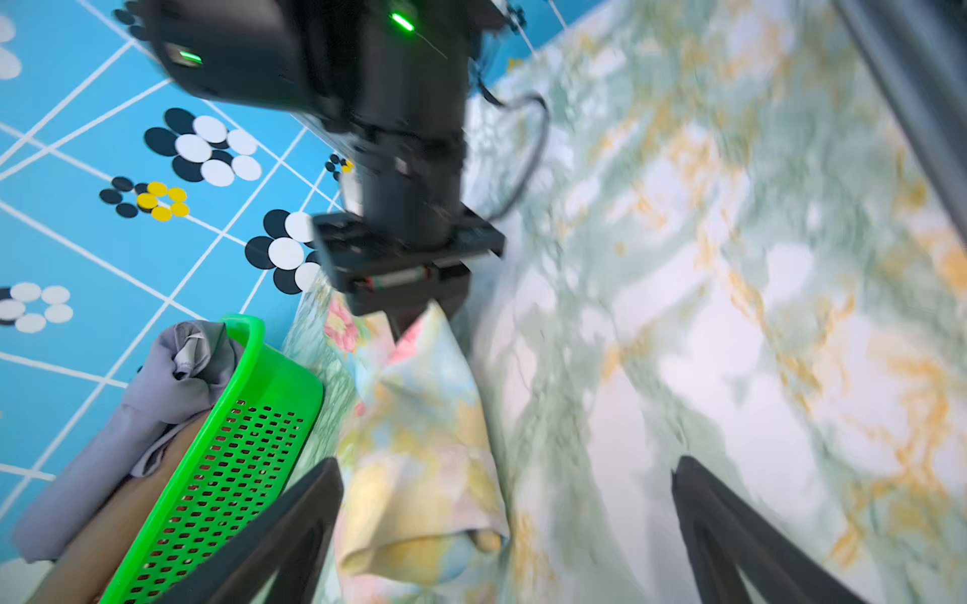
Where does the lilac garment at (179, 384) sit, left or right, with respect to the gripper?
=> left
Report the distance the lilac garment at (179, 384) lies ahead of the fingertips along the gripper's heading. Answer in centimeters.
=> 19.8 centimeters
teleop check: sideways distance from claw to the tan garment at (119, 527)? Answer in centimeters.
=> left by 35.0 centimeters
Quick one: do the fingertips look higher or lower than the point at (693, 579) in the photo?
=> higher
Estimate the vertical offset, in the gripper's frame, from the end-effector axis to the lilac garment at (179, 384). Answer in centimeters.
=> down by 15.0 centimeters
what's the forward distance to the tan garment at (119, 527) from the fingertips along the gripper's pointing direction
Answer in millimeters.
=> 122 millimeters
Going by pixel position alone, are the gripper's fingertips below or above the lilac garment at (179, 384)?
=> below
